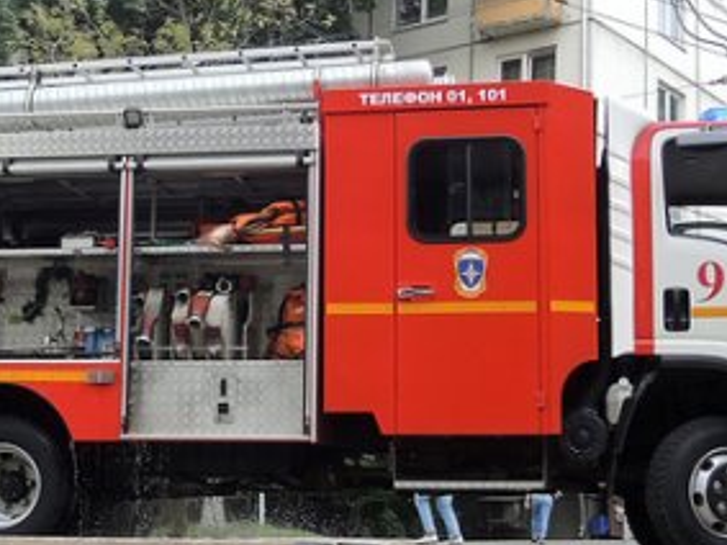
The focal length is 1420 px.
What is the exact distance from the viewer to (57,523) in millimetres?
9361

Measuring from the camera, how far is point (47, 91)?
10168mm

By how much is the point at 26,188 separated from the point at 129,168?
0.91 meters

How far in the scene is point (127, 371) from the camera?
9364 millimetres

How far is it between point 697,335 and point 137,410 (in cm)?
359

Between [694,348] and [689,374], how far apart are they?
189mm

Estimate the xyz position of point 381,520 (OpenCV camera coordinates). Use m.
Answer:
(0.27, 3.77, 21.67)

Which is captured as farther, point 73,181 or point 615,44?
point 615,44

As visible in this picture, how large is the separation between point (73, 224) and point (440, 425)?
306cm

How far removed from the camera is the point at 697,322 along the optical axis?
8.87 metres

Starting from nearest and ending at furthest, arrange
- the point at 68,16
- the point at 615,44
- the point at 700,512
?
the point at 700,512 → the point at 68,16 → the point at 615,44

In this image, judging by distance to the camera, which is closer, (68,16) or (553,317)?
(553,317)

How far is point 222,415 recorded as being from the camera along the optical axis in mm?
9308

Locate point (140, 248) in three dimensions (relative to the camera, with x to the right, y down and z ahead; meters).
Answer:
(-1.52, -0.17, 9.64)

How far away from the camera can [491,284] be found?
9.03m

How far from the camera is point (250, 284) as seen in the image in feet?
31.6

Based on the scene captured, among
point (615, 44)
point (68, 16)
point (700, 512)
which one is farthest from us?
point (615, 44)

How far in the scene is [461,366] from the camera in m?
8.94

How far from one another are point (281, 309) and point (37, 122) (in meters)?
2.25

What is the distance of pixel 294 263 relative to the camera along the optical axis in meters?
9.49

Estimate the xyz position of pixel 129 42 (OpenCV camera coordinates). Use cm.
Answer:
(-379, -373, 2300)

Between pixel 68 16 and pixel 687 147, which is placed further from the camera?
pixel 68 16

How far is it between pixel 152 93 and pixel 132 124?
0.32 m
